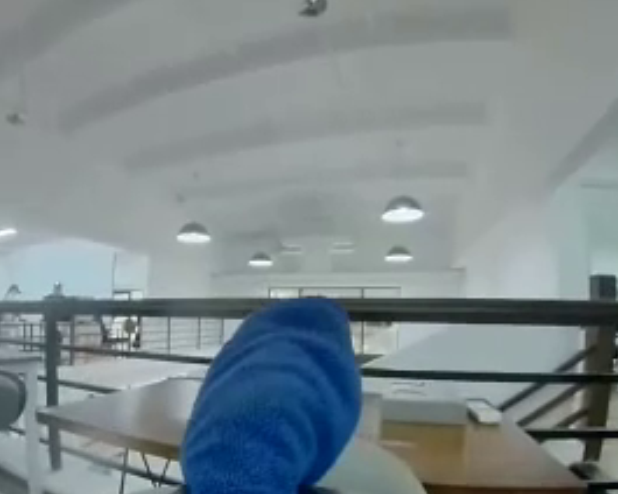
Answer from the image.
depth order the blue cloth at (260, 488) vs point (362, 31) - farther: Point (362, 31)
lens-to-point (110, 64) distance: 3.35 metres
range to point (17, 490): 1.14 metres
camera range to point (388, 145): 4.88 metres
estimated 3D distance, point (236, 313) to the blue cloth at (260, 488): 1.16 metres
camera depth of point (173, 126): 4.52 metres
point (274, 99) camera distance: 4.22 metres
